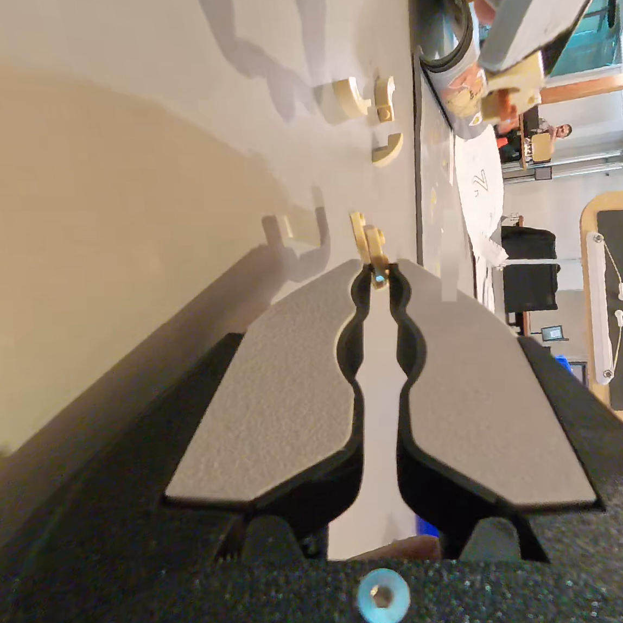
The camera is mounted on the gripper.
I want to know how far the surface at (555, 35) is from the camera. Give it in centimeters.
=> Around 9.4 cm
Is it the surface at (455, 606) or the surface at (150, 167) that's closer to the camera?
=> The surface at (455, 606)
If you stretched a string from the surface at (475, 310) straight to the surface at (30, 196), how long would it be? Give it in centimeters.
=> Around 9.0 cm
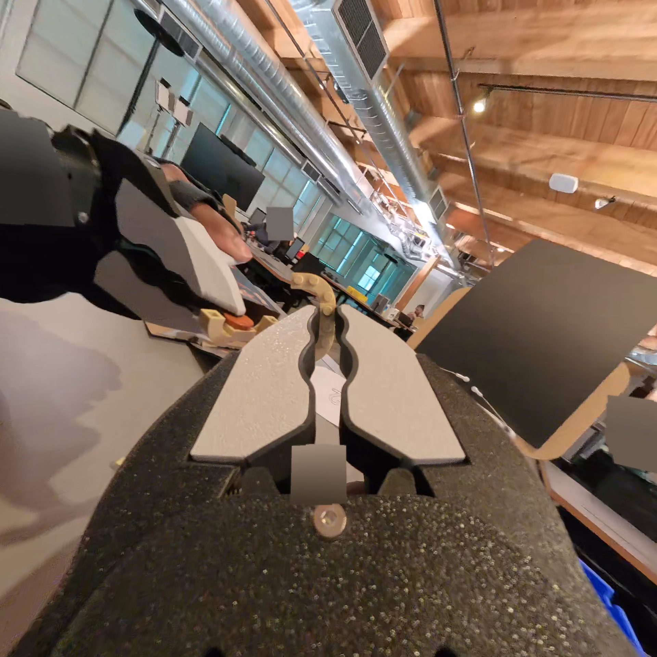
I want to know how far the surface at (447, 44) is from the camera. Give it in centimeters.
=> Around 208.7 cm
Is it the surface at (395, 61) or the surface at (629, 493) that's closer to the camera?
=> The surface at (629, 493)
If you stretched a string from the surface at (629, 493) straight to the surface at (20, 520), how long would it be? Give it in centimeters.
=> Around 270.5 cm
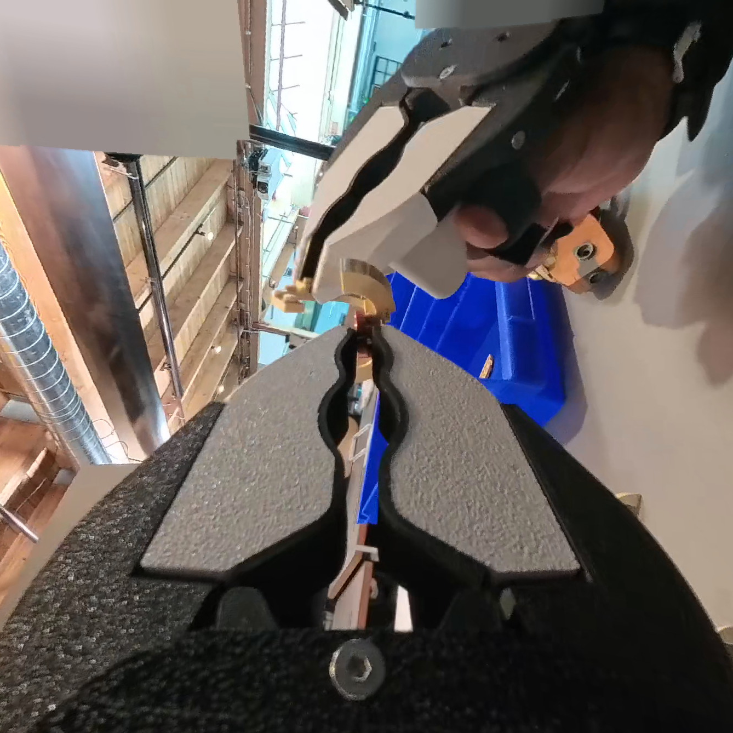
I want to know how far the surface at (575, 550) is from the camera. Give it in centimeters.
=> Around 6.6 cm
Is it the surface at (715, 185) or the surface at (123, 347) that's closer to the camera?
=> The surface at (715, 185)
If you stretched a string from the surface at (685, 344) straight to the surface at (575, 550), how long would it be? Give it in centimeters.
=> Around 20.8 cm
